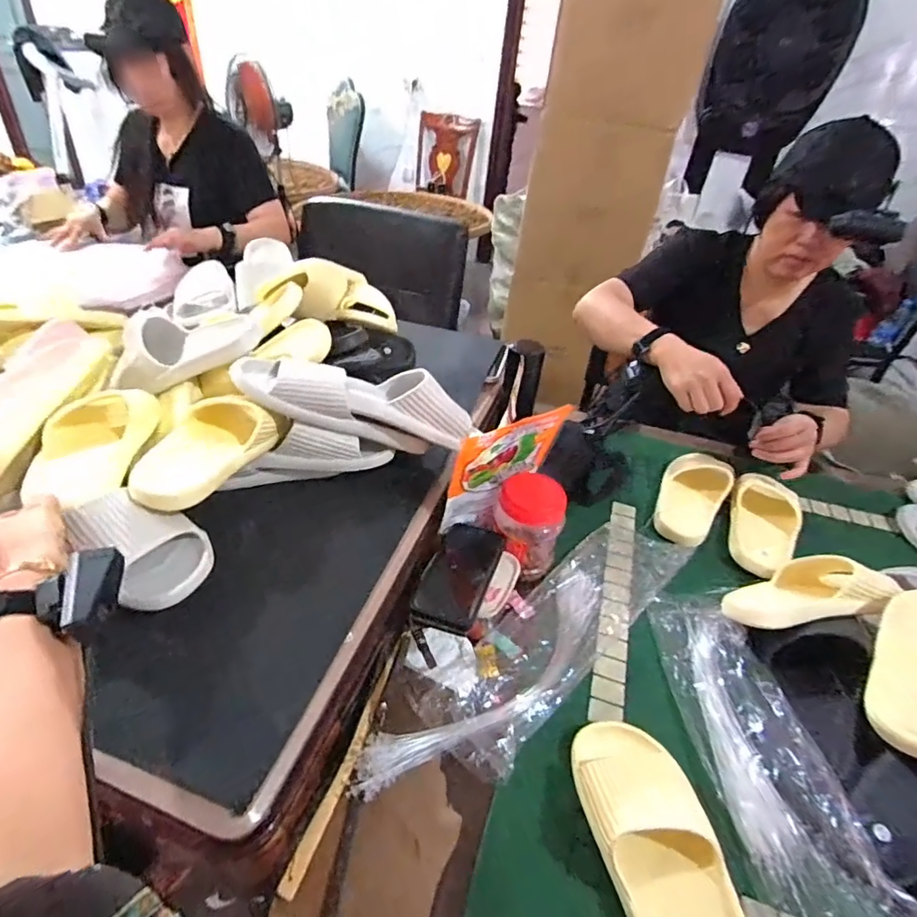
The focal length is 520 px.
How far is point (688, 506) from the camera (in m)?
0.84
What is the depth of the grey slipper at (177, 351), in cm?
73.2
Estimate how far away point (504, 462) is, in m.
0.69
